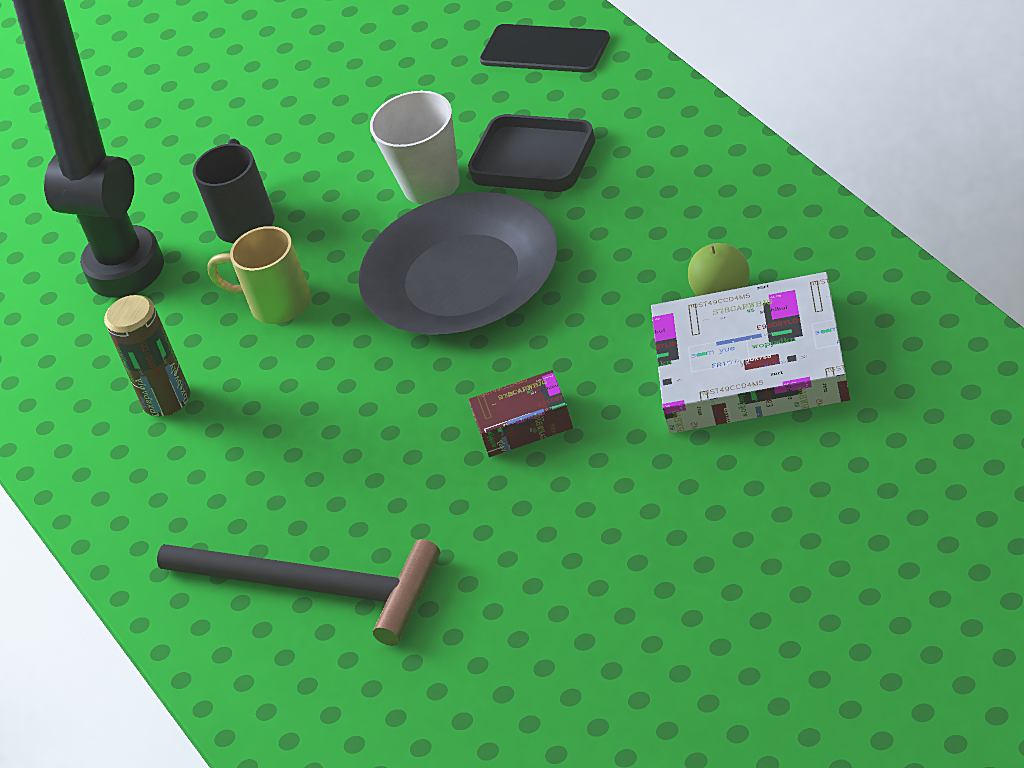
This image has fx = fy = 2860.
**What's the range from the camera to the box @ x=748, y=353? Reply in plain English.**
The z-distance from the camera to the box @ x=748, y=353 is 2.81 m.

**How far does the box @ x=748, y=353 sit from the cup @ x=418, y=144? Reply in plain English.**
The distance of the cup @ x=418, y=144 from the box @ x=748, y=353 is about 0.47 m.

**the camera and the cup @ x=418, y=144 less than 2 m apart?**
no

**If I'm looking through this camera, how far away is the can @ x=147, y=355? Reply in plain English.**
From where the picture was taken, the can @ x=147, y=355 is about 2.92 m away.

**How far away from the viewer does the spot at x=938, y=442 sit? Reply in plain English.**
The spot at x=938, y=442 sits 2.72 m from the camera.

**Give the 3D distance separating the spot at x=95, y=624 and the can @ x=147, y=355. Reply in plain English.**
The real-world distance between the spot at x=95, y=624 and the can @ x=147, y=355 is approximately 1.11 m.

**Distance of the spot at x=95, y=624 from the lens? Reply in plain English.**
Relative to the camera, the spot at x=95, y=624 sits at a depth of 3.94 m.

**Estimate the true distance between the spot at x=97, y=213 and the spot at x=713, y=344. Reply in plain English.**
The spot at x=97, y=213 and the spot at x=713, y=344 sit about 0.69 m from each other.

